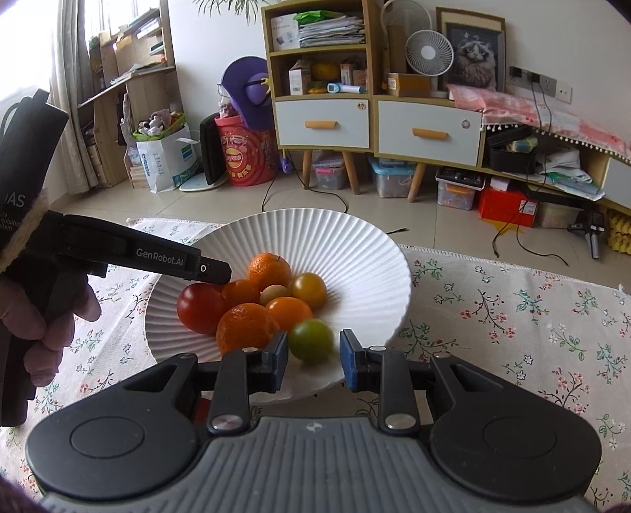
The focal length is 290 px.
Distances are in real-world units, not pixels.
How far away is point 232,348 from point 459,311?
189 mm

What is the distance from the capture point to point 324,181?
118.0 cm

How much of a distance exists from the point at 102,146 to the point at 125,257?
2.183 m

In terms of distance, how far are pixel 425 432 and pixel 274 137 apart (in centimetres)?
141.4

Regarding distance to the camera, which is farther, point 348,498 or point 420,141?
point 420,141

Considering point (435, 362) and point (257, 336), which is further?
point (257, 336)

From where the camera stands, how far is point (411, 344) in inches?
8.40

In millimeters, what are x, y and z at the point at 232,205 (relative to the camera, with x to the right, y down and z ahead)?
(-338, -264, 1189)

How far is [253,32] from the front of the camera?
1.002 meters

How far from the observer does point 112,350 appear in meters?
0.225

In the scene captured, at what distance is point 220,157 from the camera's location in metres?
1.302

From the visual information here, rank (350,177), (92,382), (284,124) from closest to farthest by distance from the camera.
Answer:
(92,382) < (284,124) < (350,177)

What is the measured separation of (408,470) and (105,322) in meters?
0.321

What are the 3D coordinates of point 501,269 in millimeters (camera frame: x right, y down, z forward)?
(196, 2, 260)

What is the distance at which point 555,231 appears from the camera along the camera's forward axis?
854 mm

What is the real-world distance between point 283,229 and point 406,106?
808mm

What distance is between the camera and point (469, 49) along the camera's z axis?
777 mm

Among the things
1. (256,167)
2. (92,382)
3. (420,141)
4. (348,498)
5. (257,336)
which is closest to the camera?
(348,498)

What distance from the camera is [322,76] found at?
97.6 cm

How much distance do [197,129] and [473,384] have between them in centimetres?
177.7

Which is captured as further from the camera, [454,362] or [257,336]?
[257,336]

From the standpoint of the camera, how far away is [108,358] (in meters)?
0.218

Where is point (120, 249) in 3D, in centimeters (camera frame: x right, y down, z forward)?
(-8.7, -0.8, 11.2)
